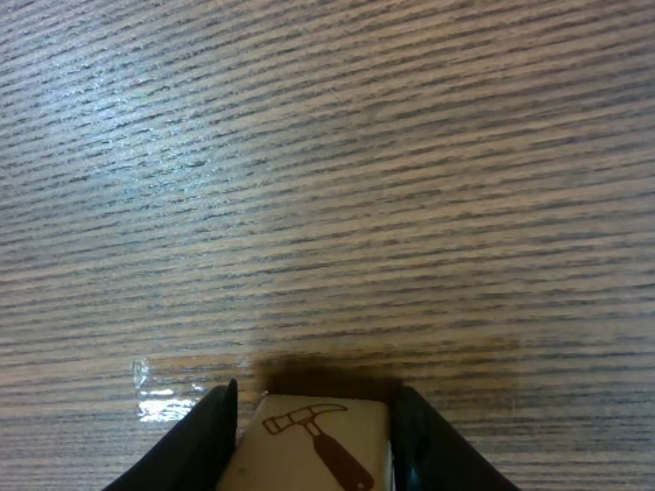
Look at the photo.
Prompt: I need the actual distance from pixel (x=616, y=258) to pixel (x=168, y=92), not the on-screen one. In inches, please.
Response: Close to 3.7 in.

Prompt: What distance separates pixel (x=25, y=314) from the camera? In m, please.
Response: About 0.113 m from the camera.

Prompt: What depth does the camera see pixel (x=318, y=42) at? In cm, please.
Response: About 8.3 cm from the camera.

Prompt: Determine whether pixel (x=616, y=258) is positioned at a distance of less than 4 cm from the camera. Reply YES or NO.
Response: NO

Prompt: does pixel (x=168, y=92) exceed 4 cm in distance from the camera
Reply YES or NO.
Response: YES

